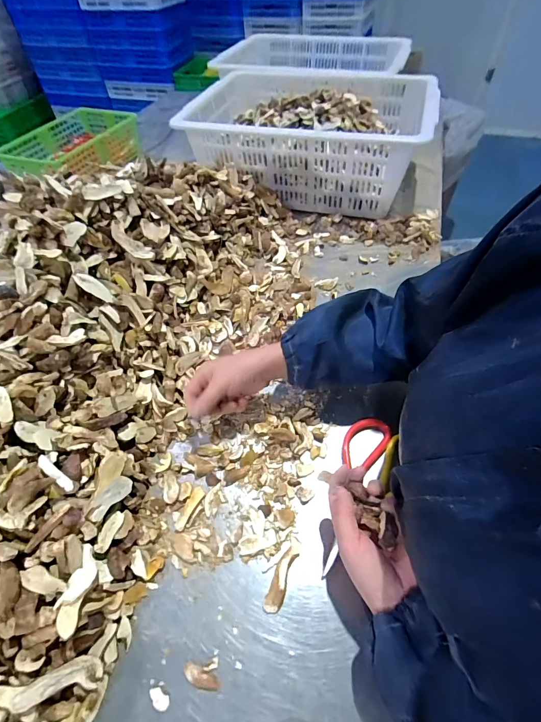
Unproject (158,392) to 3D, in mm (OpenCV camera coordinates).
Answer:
(-161, 45, 499)

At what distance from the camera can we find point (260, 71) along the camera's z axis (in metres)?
0.963

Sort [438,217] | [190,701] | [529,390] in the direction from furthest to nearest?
[438,217]
[190,701]
[529,390]

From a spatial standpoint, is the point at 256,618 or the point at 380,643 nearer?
the point at 380,643

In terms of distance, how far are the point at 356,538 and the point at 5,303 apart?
468 mm

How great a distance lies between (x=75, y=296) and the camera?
494 millimetres

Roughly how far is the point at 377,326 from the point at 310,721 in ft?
1.315

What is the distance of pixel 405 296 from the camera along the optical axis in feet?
1.381

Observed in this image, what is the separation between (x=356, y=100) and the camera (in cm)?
82.0

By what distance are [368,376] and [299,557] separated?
9.14 inches

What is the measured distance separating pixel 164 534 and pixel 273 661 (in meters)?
0.169

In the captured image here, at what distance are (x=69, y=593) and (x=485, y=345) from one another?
0.420m

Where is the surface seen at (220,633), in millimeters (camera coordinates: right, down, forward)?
(-51, 274, 354)

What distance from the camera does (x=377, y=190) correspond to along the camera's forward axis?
744mm

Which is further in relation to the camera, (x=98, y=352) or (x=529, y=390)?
(x=98, y=352)

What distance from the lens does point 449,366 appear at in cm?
27.1

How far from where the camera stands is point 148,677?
1.099 feet

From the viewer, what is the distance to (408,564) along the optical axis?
0.325 metres

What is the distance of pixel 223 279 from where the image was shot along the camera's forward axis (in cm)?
64.6

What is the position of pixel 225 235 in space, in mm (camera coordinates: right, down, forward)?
(-93, -258, 717)

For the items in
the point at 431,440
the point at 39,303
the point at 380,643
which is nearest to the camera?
the point at 431,440

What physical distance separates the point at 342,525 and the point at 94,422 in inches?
11.99

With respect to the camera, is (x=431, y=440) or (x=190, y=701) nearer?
(x=431, y=440)
